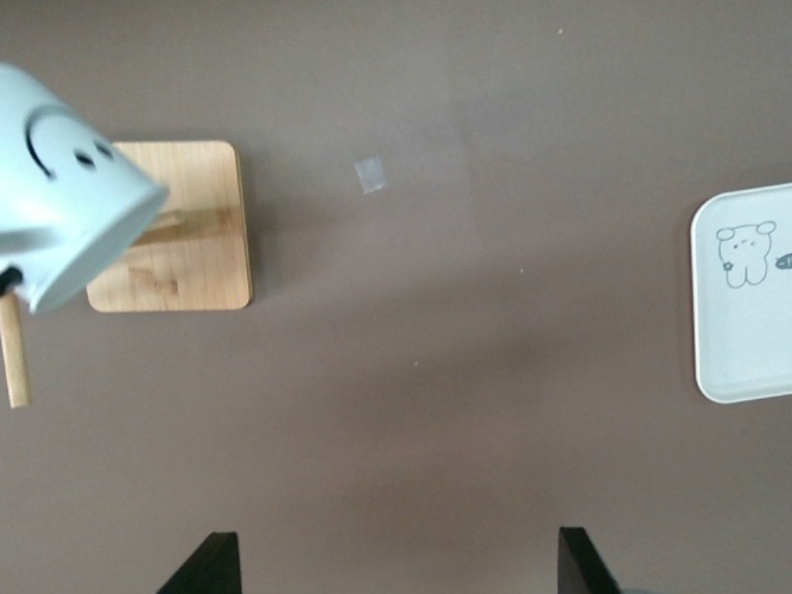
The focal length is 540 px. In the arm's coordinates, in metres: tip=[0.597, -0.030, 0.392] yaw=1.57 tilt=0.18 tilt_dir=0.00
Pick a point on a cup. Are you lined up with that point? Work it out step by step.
Cup: pixel (71, 202)
Spot straight below the gripper: (425, 295)
Error right in the image ≈ -0.164 m
Error up in the image ≈ 0.100 m
Image right, in the arm's axes = (cos(yaw), sin(yaw)) = (cos(1.57), sin(1.57)) = (0.001, 1.000)
Image up, in the arm's axes = (-sin(yaw), cos(yaw)) = (-1.000, 0.001)
Move = error right × image right + error up × image up = -0.164 × (0.001, 1.000) + 0.100 × (-1.000, 0.001) = (-0.100, -0.164) m
Goal = tip + move = (0.597, -0.030) + (-0.100, -0.164) = (0.497, -0.194) m
Distance to move = √((-0.100)² + (-0.164)²) = 0.192 m
Lined up (within 0.02 m)? 0.192 ≥ 0.02, so no
